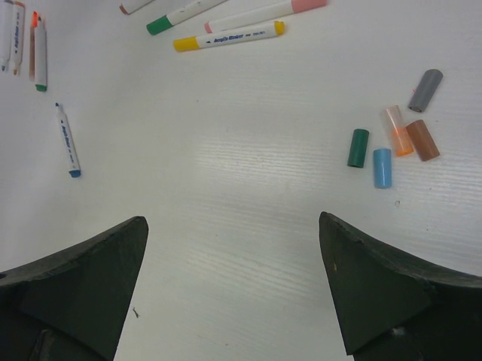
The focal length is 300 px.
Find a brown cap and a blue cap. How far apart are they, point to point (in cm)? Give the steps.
Brown cap: pixel (420, 137), depth ≈ 21.6 cm
Blue cap: pixel (382, 156), depth ≈ 22.9 cm
Difference in the image plane ≈ 2.6 cm
Depth difference = 22.9 - 21.6 = 1.3 cm
Straight-line distance = √(difference in the image plane² + depth difference²) = √(2.6² + 1.3²) = 2.9 cm
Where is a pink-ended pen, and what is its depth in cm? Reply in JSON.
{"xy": [242, 22], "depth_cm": 28.9}
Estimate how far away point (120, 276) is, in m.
0.12
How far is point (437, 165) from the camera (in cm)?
21.8
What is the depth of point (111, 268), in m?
0.11
